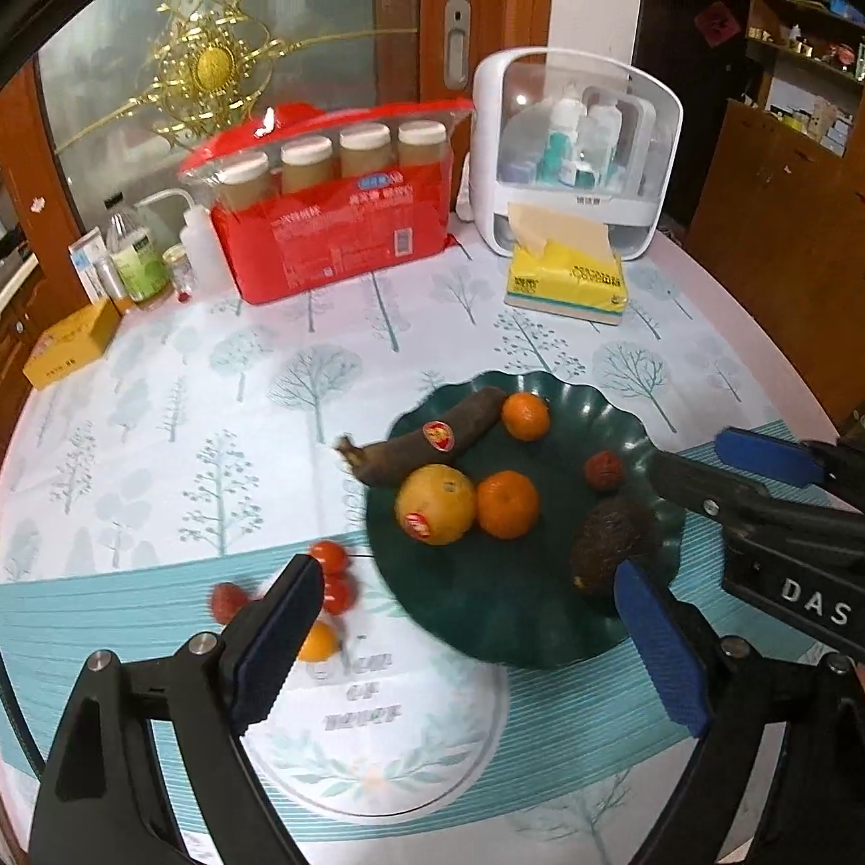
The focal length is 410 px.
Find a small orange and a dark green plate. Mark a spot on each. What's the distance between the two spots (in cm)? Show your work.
Small orange: pixel (506, 500), depth ~ 26.8 cm
Dark green plate: pixel (502, 602), depth ~ 26.5 cm
Difference across the image ~ 7.1 cm
Depth difference = 26.8 - 26.5 = 0.3 cm
Straight-line distance = sqrt(difference across the image**2 + depth difference**2) = sqrt(7.1**2 + 0.3**2) = 7.1 cm
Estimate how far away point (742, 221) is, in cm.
139.7
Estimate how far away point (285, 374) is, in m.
0.384
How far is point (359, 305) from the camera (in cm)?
44.6
